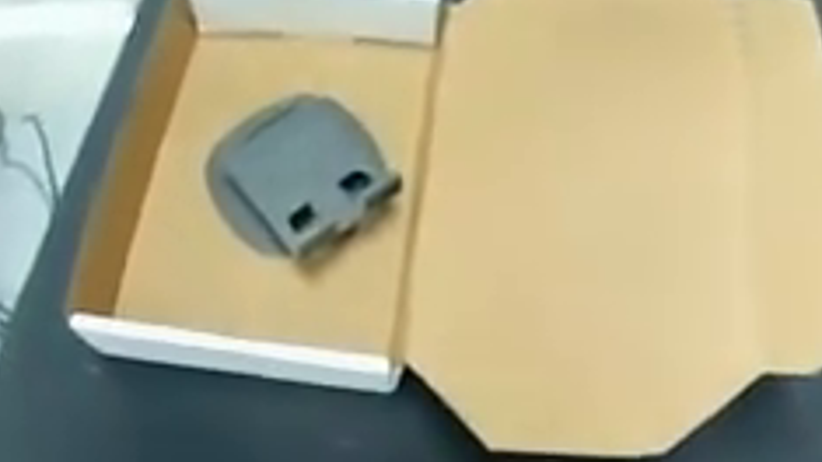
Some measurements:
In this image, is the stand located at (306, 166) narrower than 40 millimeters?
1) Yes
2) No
2
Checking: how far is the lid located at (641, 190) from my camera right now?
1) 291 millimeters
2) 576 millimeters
1
